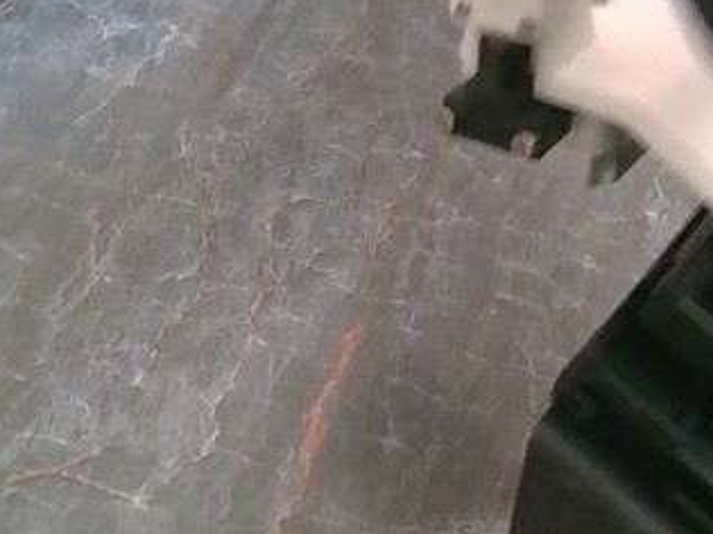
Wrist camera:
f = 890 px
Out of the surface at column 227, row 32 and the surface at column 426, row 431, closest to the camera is the surface at column 426, row 431.
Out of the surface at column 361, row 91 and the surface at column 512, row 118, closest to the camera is the surface at column 512, row 118.
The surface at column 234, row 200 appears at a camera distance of 12.5 in.
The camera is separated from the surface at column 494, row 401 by 11.4 in.
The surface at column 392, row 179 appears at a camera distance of 12.9 in.
